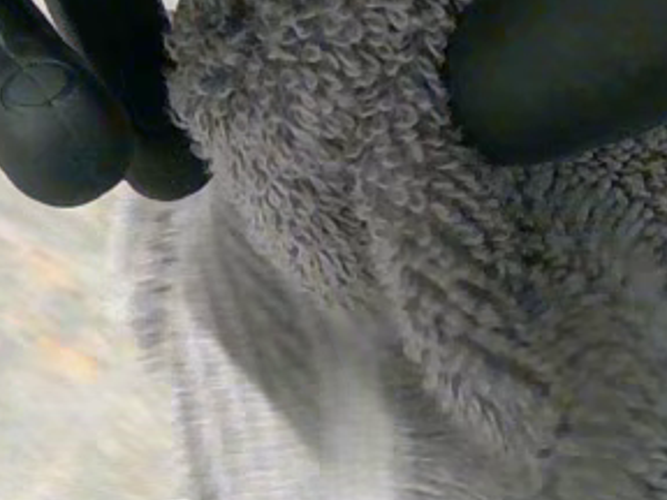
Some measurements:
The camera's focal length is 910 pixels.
Now find how far pixel (19, 225) is from pixel (91, 427). (in centimetres) Round it. Digits only.
=> 14
What is the distance between the camera and pixel (123, 468) in centimetres? Round it. Digits only.
=> 59
How far off is pixel (116, 401) from pixel (45, 214) in centimetres? Round it. Digits only.
=> 13
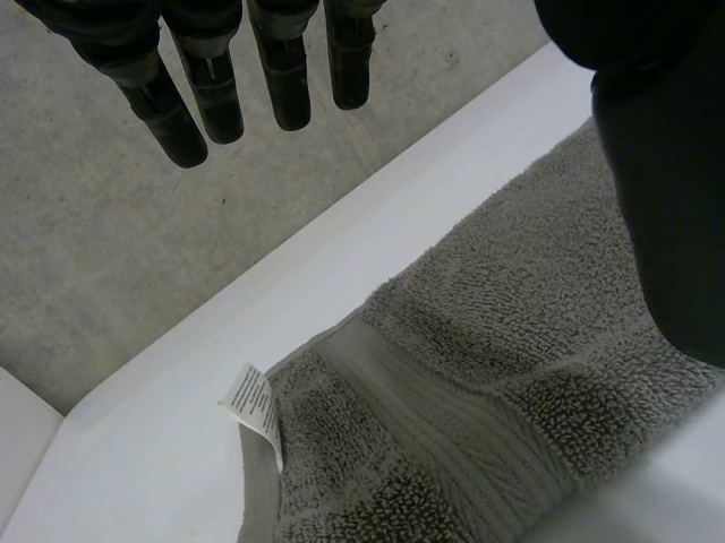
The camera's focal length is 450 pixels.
Now find how far pixel (381, 180) is from pixel (368, 199). (in centimetres) Round it. Digits only.
=> 6
What is the distance between the camera and pixel (121, 197) in centimetres? Round it. Digits only.
=> 59
How far off is pixel (30, 399) from pixel (389, 166) in centimetres? Round it. Digits only.
=> 58
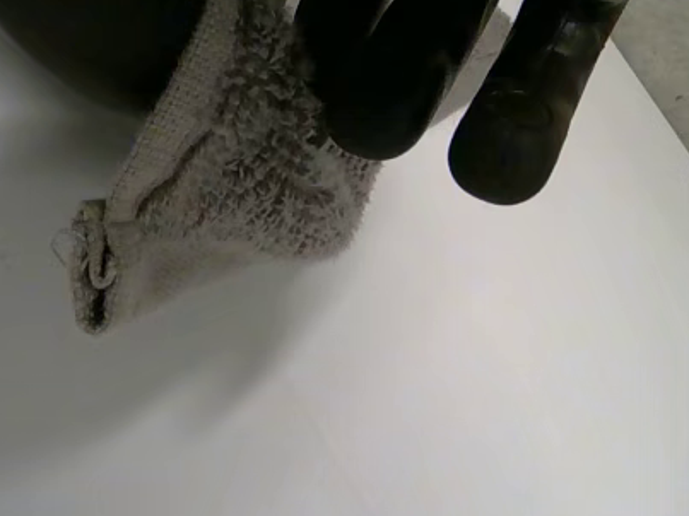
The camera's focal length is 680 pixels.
Now find how far pixel (684, 380) is from pixel (628, 361). (in centimetres) Round it. Digits only.
=> 6
What is the distance between the camera and pixel (665, 513) in centimetres? Round it. Digits only.
=> 32
How far off is pixel (471, 337) from pixel (365, 284) in centimetres? Round it. Digits only.
=> 5
